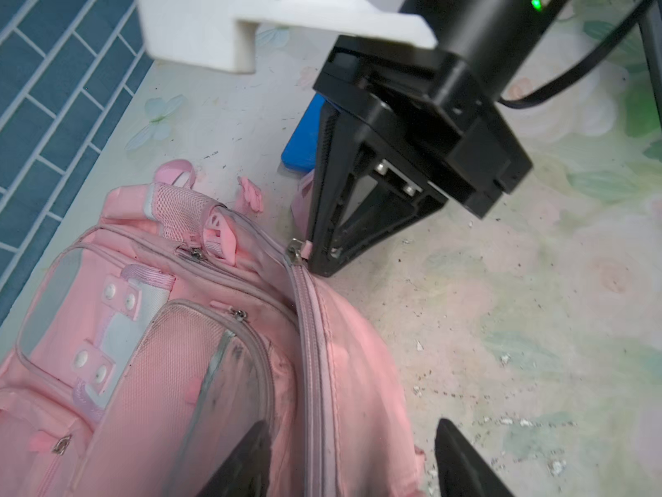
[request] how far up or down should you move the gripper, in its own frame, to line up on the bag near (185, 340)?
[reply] down 3.3 cm
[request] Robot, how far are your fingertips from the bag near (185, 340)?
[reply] 14.1 cm
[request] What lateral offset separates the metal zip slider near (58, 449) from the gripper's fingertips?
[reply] left 22.9 cm
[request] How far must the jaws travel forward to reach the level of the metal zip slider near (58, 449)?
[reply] 7.9 cm
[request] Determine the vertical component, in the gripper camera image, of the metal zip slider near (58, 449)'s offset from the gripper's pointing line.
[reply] down 12.7 cm
